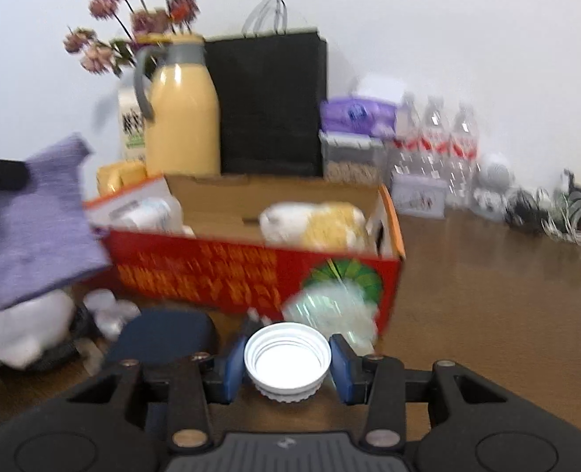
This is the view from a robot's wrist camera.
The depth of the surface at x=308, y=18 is 60.0 cm.
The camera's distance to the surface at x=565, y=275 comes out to 35.0 cm.
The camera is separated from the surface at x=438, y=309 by 28.0 cm.
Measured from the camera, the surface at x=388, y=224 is 29.7 cm away.
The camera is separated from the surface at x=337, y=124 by 54.6 cm.
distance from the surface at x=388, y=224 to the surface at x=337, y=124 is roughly 31.0 cm
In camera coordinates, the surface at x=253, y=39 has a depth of 55.5 cm.
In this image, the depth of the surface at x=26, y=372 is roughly 17.3 cm.
